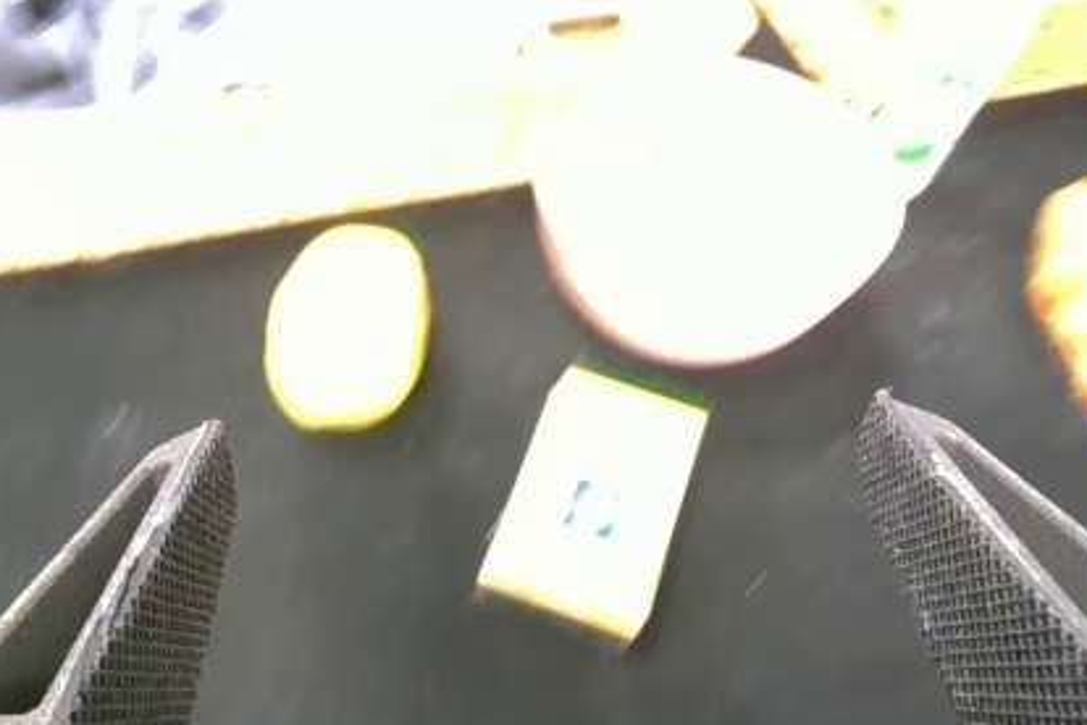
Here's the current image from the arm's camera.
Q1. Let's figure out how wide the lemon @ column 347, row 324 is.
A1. 6.4cm

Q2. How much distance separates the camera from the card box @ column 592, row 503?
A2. 31.7cm

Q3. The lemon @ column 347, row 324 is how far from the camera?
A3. 33.2cm

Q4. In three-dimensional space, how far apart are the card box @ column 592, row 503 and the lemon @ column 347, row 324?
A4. 11.7cm

